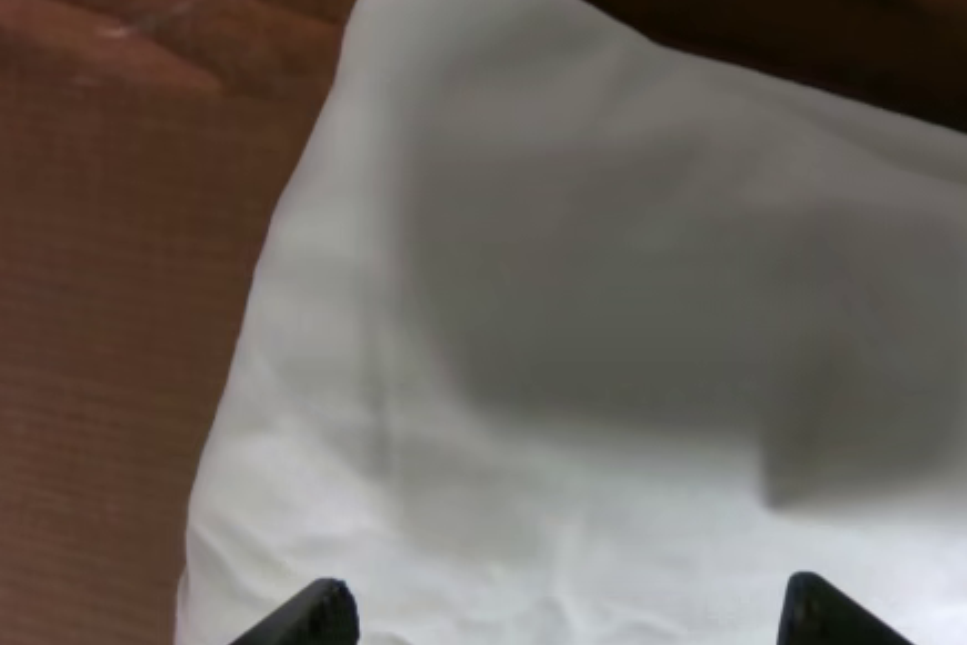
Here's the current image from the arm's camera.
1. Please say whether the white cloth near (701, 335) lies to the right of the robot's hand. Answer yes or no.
Yes.
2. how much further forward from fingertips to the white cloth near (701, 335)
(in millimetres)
Around 57 mm.
